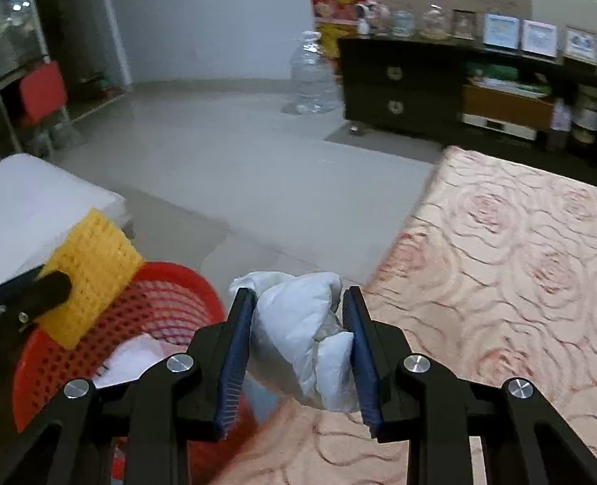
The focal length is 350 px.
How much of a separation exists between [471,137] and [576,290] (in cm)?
105.6

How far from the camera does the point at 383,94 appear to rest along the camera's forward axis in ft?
4.069

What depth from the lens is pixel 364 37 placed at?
45.82 inches

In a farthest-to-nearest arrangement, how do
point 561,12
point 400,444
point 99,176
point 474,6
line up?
point 99,176
point 474,6
point 561,12
point 400,444

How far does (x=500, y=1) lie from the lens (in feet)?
3.416

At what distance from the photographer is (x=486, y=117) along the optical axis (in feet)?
3.597

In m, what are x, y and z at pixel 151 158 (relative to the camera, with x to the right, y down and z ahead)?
(-0.764, -0.424, 1.656)

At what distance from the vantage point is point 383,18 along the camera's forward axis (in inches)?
45.20

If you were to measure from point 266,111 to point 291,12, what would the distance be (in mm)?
619

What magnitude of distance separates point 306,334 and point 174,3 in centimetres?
290.2

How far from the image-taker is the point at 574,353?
22.7 centimetres

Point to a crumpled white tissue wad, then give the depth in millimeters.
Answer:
(308, 335), 95 millimeters

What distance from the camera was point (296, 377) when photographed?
3.77 inches

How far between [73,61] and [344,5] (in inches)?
154.87

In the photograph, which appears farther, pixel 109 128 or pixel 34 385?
pixel 109 128

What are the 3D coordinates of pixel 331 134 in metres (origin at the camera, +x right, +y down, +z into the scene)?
(0.146, -0.480, 1.507)

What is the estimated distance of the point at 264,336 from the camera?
101 mm

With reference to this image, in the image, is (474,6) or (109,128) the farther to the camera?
(109,128)
